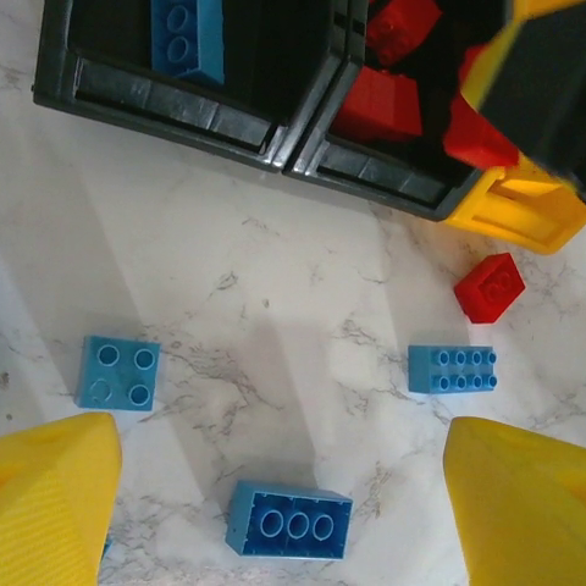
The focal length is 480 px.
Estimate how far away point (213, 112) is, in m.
0.225
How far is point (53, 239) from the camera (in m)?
0.222
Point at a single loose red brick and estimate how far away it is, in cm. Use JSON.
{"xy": [490, 288], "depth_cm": 34.0}
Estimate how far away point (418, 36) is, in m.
0.309
